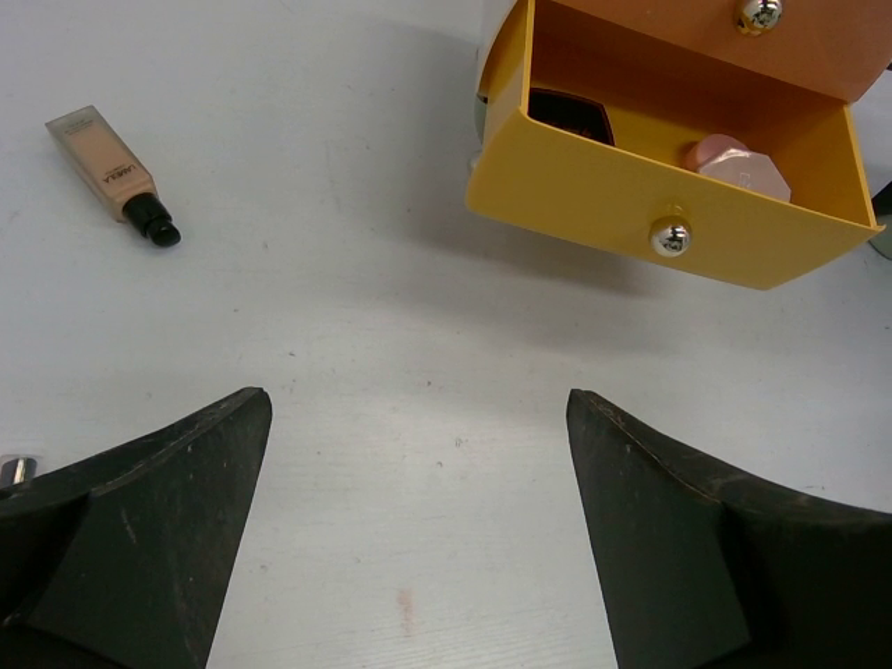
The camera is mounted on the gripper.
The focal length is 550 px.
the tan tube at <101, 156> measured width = 33 mm.
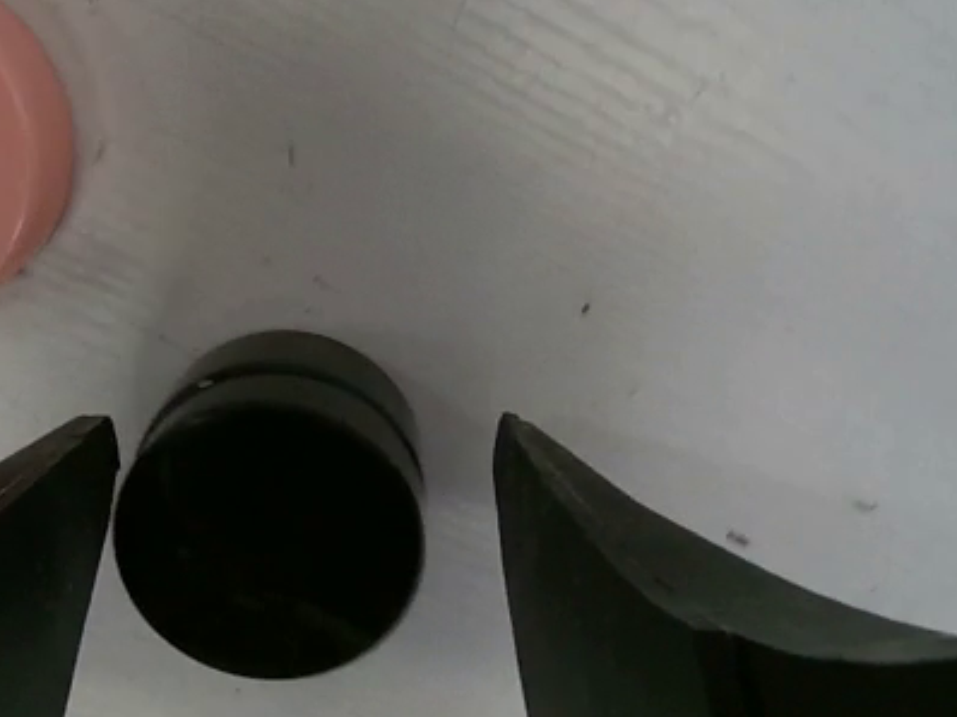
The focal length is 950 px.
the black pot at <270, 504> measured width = 43 mm.
